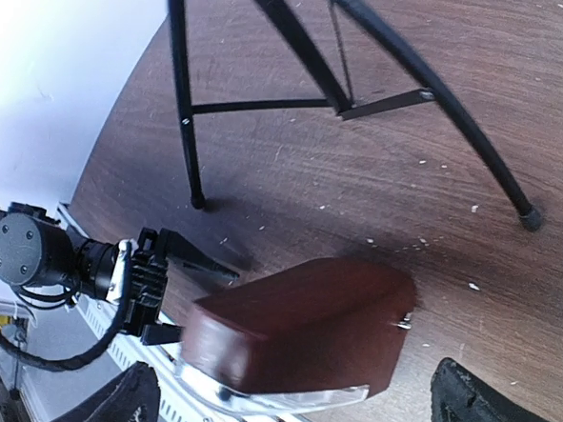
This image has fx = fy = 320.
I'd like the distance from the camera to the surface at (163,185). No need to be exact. 46 cm.
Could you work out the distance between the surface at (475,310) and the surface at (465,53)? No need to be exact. 27 cm.
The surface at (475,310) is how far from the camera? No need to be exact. 23 cm.
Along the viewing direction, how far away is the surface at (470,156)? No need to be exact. 26 cm.
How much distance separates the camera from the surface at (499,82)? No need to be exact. 26 cm.
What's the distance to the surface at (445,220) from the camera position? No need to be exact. 26 cm.
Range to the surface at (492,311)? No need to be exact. 22 cm.
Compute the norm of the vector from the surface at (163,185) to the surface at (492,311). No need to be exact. 44 cm.
